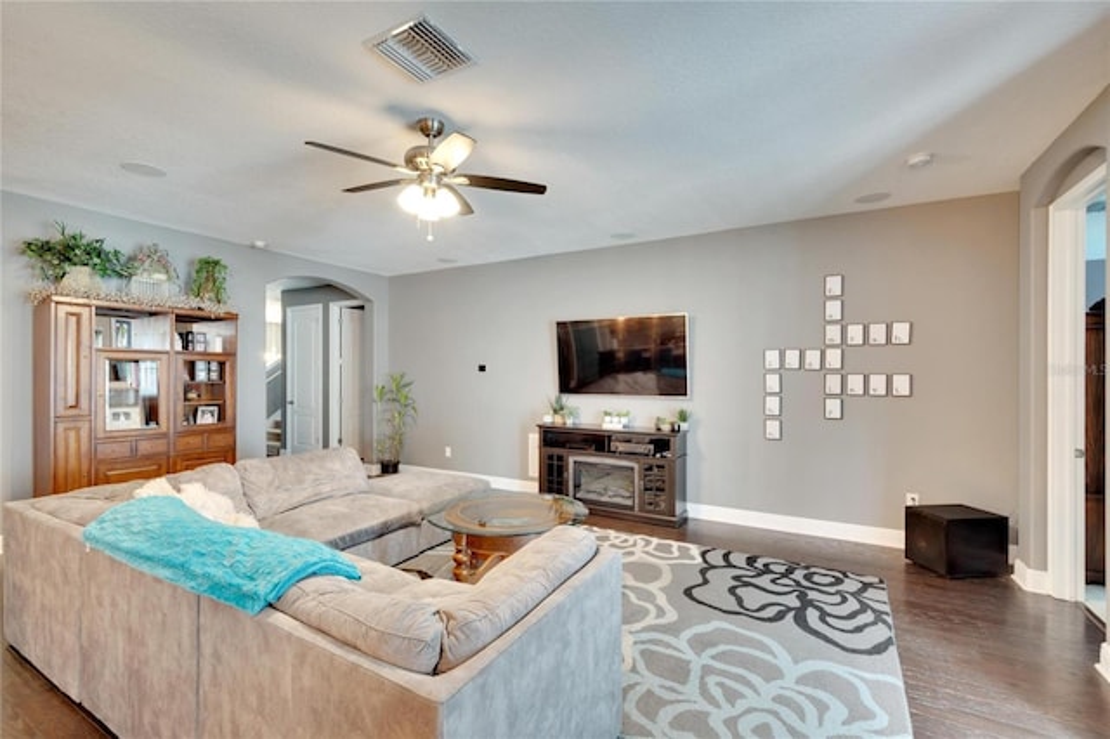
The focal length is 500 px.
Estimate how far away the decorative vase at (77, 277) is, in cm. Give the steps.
Opposite edges: (58, 284), (102, 284)
Actual size ~ 33.2 cm
Apparent size = 102 - 58 = 44 px
Distance = focal length * actual size / apparent size = 500 * 33.2 / 44 = 377.3 cm
